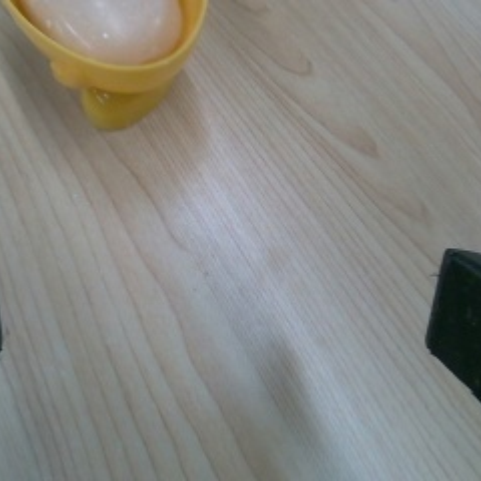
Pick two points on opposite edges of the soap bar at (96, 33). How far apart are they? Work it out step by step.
Real span ≈ 4.9 cm
Opposite edges: (45, 33), (179, 33)
Span in pixels = 179 - 45 = 134 px
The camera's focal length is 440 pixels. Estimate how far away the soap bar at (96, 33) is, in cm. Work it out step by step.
Distance = focal length * real span / span in pixels = 440 * 4.9 / 134 = 16.1 cm
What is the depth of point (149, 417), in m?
0.158
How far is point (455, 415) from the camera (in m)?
0.154
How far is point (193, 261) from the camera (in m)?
0.176
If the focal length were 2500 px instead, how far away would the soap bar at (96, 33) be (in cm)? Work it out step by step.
Distance = focal length * real span / span in pixels = 2500 * 4.9 / 134 = 91.4 cm
